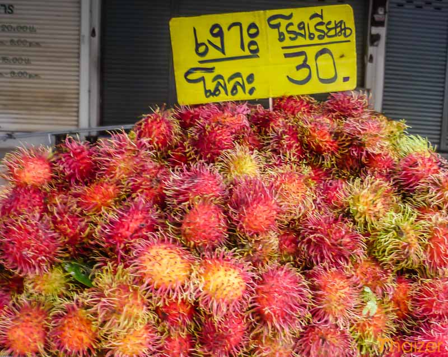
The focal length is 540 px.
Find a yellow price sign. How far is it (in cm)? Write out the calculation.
Location: (264, 53)
Edges: (173, 60), (354, 46)
Size in pixels = √((354 − 173)² + (60 − 46)²) = 182 px
Real size ≈ 25.4 cm
Distance = focal length × real size ÷ size in pixels = 540 × 25.4 ÷ 182 = 75.4 cm
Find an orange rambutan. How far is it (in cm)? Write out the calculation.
Location: (223, 283)
Edges: (218, 250), (227, 313)
Size in pixels = √((227 − 218)² + (313 − 250)²) = 64 px
Real size ≈ 6.2 cm
Distance = focal length × real size ÷ size in pixels = 540 × 6.2 ÷ 64 = 52.3 cm
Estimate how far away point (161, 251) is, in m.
0.533
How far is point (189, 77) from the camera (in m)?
0.744
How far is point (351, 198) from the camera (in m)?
0.608
